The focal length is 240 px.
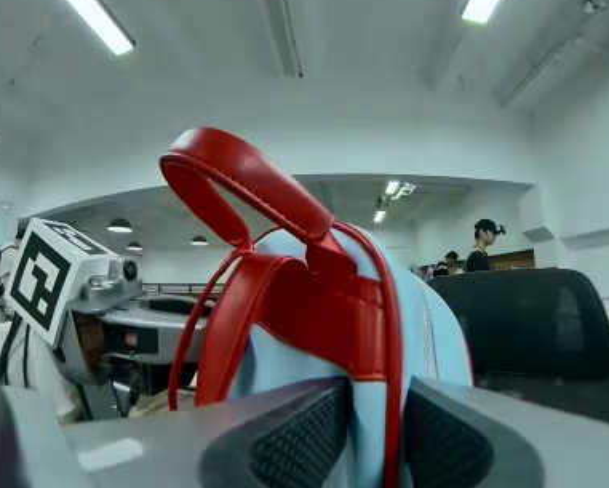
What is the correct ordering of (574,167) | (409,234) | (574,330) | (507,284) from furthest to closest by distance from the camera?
1. (409,234)
2. (574,167)
3. (507,284)
4. (574,330)

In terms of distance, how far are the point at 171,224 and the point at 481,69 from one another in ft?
24.77

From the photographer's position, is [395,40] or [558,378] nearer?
[558,378]

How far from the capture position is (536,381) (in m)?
0.23

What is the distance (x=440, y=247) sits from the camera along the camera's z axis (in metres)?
5.11

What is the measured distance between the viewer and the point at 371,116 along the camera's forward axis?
2.37 metres

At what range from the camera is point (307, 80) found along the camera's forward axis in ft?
8.38

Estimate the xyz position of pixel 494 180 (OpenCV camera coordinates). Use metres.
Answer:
(1.997, -0.738, 2.036)

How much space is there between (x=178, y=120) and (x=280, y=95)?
129.8 cm

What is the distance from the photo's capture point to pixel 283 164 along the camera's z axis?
2.45m

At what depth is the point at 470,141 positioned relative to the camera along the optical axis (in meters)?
2.13

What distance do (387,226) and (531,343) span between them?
5.73 metres

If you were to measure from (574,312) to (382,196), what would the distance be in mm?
5023

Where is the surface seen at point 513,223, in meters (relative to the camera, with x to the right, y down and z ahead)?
(2.851, -0.335, 2.527)

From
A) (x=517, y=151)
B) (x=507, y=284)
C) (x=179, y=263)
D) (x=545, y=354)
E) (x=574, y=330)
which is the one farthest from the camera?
(x=179, y=263)

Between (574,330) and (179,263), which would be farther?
(179,263)

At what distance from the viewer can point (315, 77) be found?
100.07 inches

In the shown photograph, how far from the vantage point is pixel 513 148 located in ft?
6.61

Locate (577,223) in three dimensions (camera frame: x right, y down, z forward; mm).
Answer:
(2666, -262, 1432)

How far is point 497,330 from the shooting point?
29.3cm

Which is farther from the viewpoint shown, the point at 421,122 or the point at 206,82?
the point at 206,82

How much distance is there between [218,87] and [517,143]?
3.65m

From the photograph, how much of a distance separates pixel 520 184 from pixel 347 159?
2.02 m
